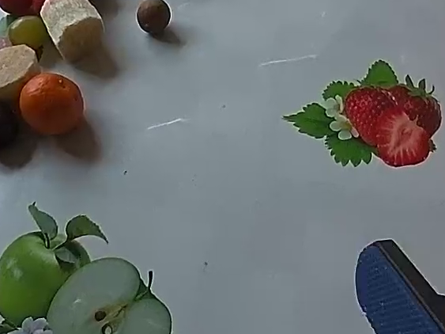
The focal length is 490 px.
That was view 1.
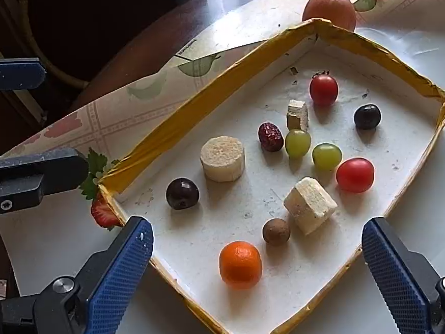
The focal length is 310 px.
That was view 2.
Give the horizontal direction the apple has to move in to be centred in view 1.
Right
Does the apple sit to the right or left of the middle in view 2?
Right
